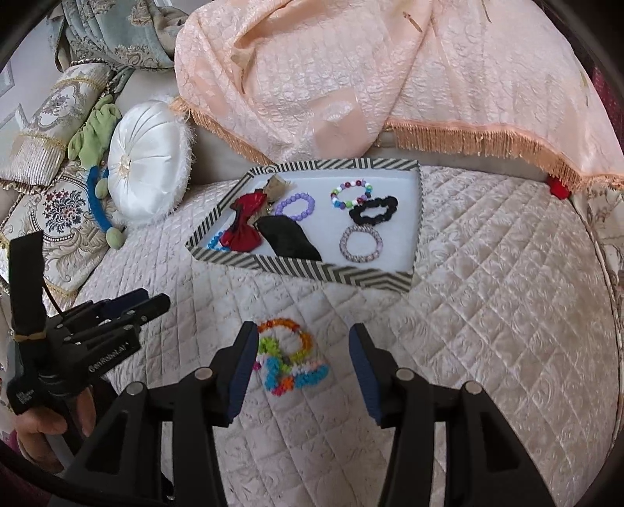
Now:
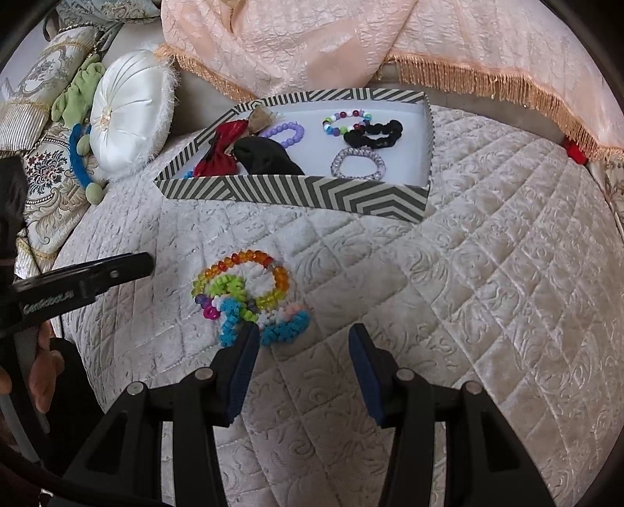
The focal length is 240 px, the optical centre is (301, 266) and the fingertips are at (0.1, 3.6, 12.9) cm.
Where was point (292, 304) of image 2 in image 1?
[315, 359]
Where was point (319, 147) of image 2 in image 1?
[329, 221]
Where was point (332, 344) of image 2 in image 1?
[344, 385]
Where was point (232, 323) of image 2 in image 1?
[274, 374]
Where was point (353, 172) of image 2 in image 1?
[357, 249]
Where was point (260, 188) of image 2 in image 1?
[284, 266]
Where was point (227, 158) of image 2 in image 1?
[250, 230]
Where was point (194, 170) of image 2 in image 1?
[221, 237]
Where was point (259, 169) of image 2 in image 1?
[284, 253]
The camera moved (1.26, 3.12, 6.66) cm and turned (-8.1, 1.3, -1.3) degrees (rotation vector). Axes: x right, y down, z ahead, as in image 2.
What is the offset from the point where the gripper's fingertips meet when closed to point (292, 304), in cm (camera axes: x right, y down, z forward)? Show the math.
Match in image 1: (315, 359)
Lens distortion: too large to triangulate
Depth ~ 15.5 cm
Right of the camera = (x - centre x) * depth / focal length = (292 - 301) * 15.5 / 240 = -0.6 cm
Down from the camera = (y - centre y) * depth / focal length = (304 - 266) * 15.5 / 240 = 2.5 cm
From the fingertips = (right, down, depth) - fingertips = (-0.6, 2.5, 15.5) - (0.1, 3.6, 12.9) = (-0.7, -1.1, 2.6) cm
Between the fingers? no
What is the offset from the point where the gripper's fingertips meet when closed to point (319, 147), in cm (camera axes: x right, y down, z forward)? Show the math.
Match in image 1: (329, 221)
Lens distortion: too large to triangulate
Depth ~ 25.5 cm
Right of the camera ~ 2.1 cm
Down from the camera ~ -13.9 cm
From the fingertips = (right, down, depth) - fingertips = (2.1, -13.9, 25.5) - (0.1, 3.6, 12.9) = (2.0, -17.5, 12.6) cm
Between the fingers? no
